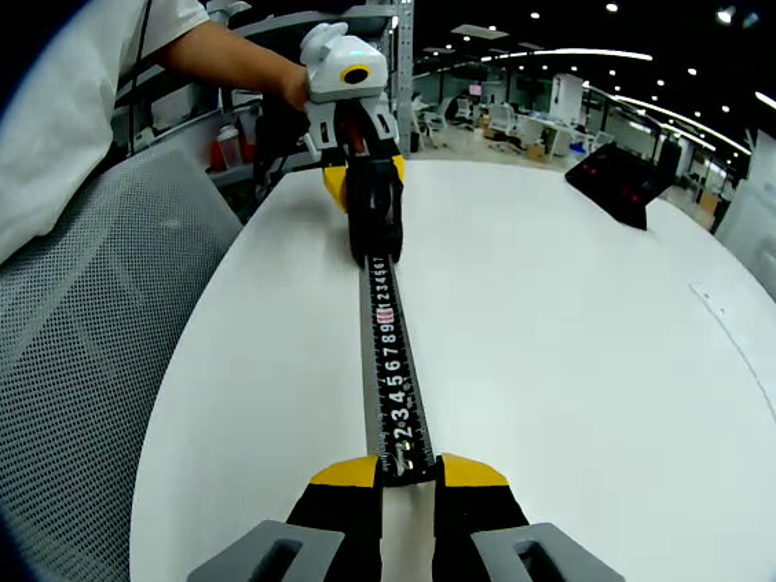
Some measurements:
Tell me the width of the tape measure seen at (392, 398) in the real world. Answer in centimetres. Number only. 3.0
